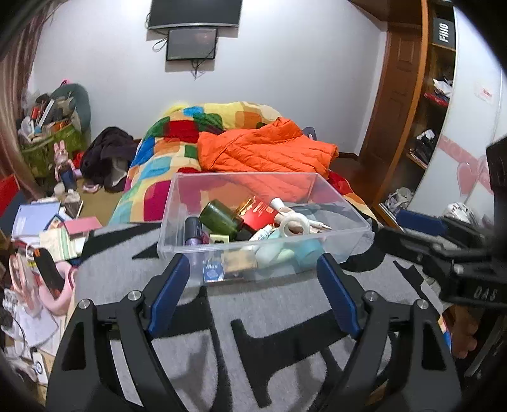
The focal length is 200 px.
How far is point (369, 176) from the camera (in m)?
2.027
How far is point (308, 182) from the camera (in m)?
0.351
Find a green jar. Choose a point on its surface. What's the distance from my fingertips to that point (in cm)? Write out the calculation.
Where the fingertips would meet: pixel (253, 255), depth ≈ 13.1 cm
Green jar: pixel (217, 216), depth ≈ 26.2 cm
Forward = object depth − fingertip depth = 26.2 − 13.1 = 13.1 cm
Right of the fingertips ≈ -4.9 cm
Down from the fingertips ≈ -1.9 cm
Distance = √(forward² + right² + down²) = √(13.1² + (-4.9)² + (-1.9)²) = 14.1 cm
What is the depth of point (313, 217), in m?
0.352
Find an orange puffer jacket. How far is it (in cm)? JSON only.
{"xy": [279, 146], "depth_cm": 64.9}
